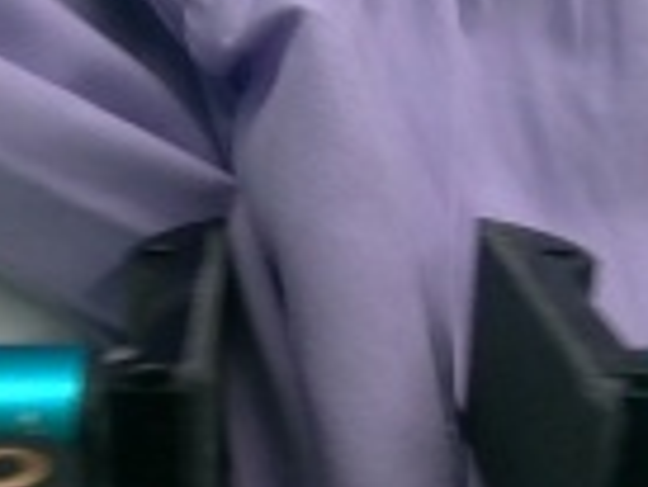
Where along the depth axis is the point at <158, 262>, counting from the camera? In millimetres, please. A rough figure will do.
The range from the camera to the point at <158, 262> is 90mm.
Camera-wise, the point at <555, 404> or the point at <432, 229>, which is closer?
Between the point at <555, 404> and the point at <432, 229>, the lens is nearest to the point at <555, 404>.
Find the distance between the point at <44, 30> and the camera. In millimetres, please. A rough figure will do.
The z-distance from the camera to the point at <44, 30> is 104mm.
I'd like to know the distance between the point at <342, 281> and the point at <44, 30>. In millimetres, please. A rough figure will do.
distance from the point at <342, 281> to the point at <44, 30> is roughly 42mm
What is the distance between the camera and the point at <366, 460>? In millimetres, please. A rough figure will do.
From the lens, the point at <366, 460> is about 86mm away.
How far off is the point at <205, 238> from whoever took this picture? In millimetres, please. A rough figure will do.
From the lens, the point at <205, 238> is about 92mm away.
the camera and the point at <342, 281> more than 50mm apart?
yep
